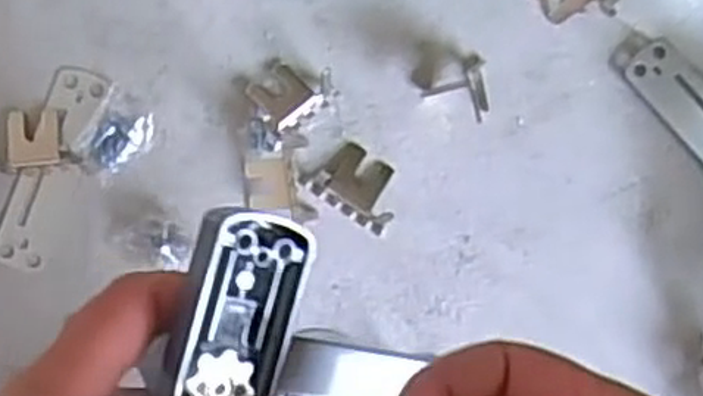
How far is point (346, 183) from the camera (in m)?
0.463
